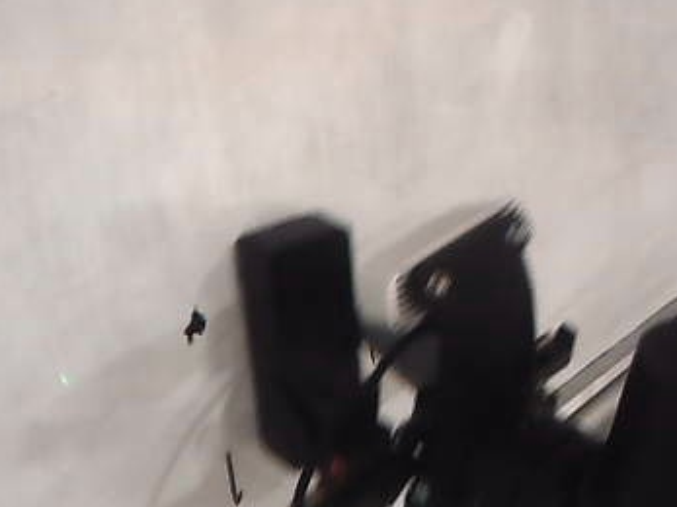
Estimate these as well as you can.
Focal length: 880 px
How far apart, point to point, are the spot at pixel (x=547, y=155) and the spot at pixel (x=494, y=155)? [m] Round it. From the spot at pixel (x=547, y=155) to the spot at pixel (x=494, y=155) it is 0.05 metres.
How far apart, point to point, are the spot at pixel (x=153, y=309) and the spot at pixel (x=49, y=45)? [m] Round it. From the spot at pixel (x=153, y=309) to the spot at pixel (x=49, y=45) it is 0.12 metres.
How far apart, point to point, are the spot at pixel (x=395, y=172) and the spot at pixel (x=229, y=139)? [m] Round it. From the spot at pixel (x=395, y=172) to the spot at pixel (x=229, y=139) it is 0.11 metres.
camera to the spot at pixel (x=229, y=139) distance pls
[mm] The spot at pixel (x=229, y=139) appears at a camera distance of 376 millimetres.
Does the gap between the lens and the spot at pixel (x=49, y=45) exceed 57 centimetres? nope
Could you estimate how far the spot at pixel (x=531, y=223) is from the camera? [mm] The spot at pixel (x=531, y=223) sits 548 millimetres from the camera.
